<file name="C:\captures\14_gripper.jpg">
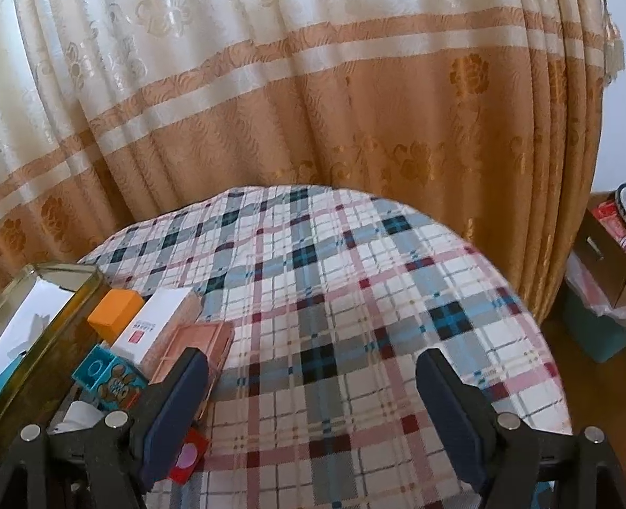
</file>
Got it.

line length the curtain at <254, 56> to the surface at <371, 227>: 26.2 cm
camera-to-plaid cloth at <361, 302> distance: 21.4 cm
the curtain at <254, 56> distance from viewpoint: 34.7 cm
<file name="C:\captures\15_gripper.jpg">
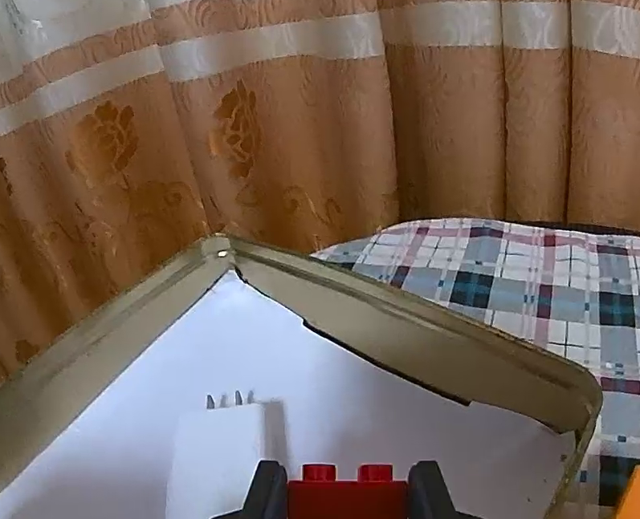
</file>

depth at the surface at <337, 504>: 10.8 cm
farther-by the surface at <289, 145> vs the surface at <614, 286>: 21.7 cm
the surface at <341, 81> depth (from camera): 36.4 cm
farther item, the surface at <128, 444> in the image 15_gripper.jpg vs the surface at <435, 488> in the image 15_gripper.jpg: the surface at <128, 444> in the image 15_gripper.jpg
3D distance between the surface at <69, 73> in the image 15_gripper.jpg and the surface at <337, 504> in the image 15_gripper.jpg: 50.1 cm
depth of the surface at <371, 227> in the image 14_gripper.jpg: 27.4 cm
